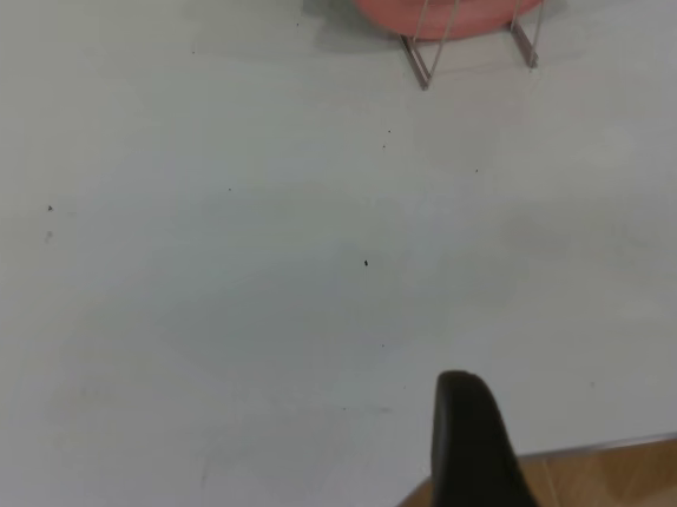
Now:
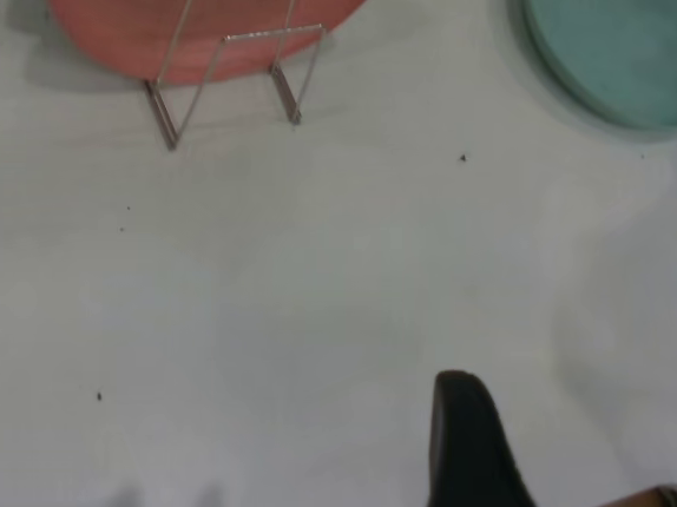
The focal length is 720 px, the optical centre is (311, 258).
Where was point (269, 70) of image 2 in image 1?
[508, 27]
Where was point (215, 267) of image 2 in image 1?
[461, 175]
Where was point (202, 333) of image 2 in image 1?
[450, 224]
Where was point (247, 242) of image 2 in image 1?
[489, 157]
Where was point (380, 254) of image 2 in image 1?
[616, 168]
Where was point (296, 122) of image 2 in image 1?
[533, 65]
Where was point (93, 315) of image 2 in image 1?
[363, 207]
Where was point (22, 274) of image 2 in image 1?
[311, 177]
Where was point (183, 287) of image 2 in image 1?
[434, 190]
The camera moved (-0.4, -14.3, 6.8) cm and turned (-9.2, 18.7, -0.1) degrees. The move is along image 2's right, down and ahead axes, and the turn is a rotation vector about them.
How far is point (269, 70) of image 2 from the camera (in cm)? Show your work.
Same point in image 1: (508, 27)
Lens distortion: small
Without the rotation = (508, 27) rotated by (9.2, -18.7, 0.1) degrees = (273, -98)
Shift in y = -98 - 70 = -168 px
Pixels from centre = -98 - 258 = -356 px
Depth = (focal length * move down - pixels from centre * move ahead) / shift = (720 * (-14.3) - (-356) * 6.8) / (-168) = (-10296 - (-2420.8)) / (-168) = -7875.2 / (-168) = 46.9 cm
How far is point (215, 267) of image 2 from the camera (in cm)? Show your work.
Same point in image 1: (461, 175)
Lens distortion: small
Without the rotation = (461, 175) rotated by (9.2, -18.7, 0.1) degrees = (224, 56)
Shift in y = 56 - 267 = -211 px
Pixels from centre = 56 - 258 = -202 px
Depth = (focal length * move down - pixels from centre * move ahead) / shift = (720 * (-14.3) - (-202) * 6.8) / (-211) = (-10296 - (-1373.6)) / (-211) = -8922.4 / (-211) = 42.3 cm
